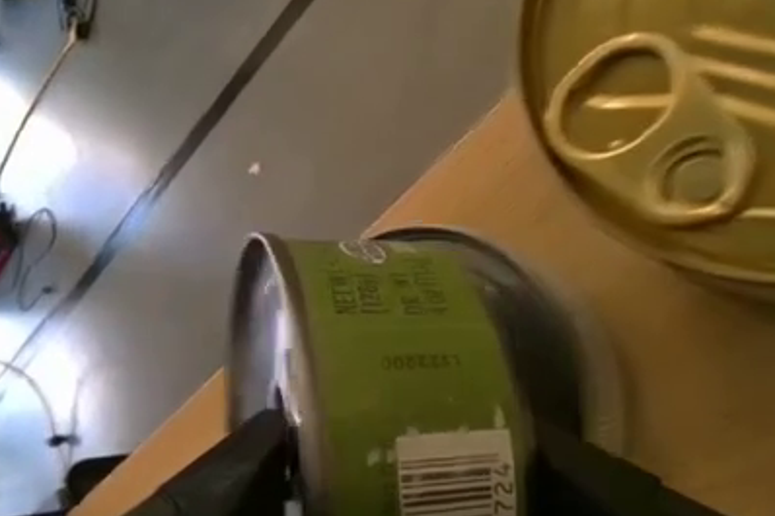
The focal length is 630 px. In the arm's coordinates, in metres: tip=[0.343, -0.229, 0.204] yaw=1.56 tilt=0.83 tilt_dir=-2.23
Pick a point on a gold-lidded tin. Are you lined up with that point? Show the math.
Gold-lidded tin: pixel (740, 119)
Spot straight below the gripper: (570, 418)
Offset right in the image ≈ 0.053 m
Offset up in the image ≈ 0.045 m
Image right, in the arm's axes = (cos(yaw), sin(yaw)) = (cos(1.56), sin(1.56)) = (0.011, 1.000)
Image up, in the arm's axes = (-sin(yaw), cos(yaw)) = (-1.000, 0.011)
Move = offset right * image right + offset up * image up = 0.053 * (0.011, 1.000) + 0.045 * (-1.000, 0.011) = (-0.044, 0.053) m
Target = tip + move = (0.343, -0.229) + (-0.044, 0.053) = (0.299, -0.176) m
Distance to move = sqrt((-0.044)^2 + 0.053^2) = 0.069 m
Lined up (within 0.02 m)? 0.069 >= 0.02, so no
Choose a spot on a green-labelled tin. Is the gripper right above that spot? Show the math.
Green-labelled tin: pixel (407, 442)
Spot straight below the gripper: (570, 418)
Offset right in the image ≈ 0.018 m, after correcting for the viewing angle (in raw pixels, the point is left of the landing spot)
Offset up in the image ≈ 0.001 m
Image right, in the arm's axes = (cos(yaw), sin(yaw)) = (cos(1.56), sin(1.56)) = (0.011, 1.000)
Image up, in the arm's axes = (-sin(yaw), cos(yaw)) = (-1.000, 0.011)
Move = offset right * image right + offset up * image up = 0.018 * (0.011, 1.000) + 0.001 * (-1.000, 0.011) = (-0.001, 0.018) m
Target = tip + move = (0.343, -0.229) + (-0.001, 0.018) = (0.342, -0.211) m
Distance to move = sqrt((-0.001)^2 + 0.018^2) = 0.018 m
Lined up (within 0.02 m)? 0.018 < 0.02, so yes
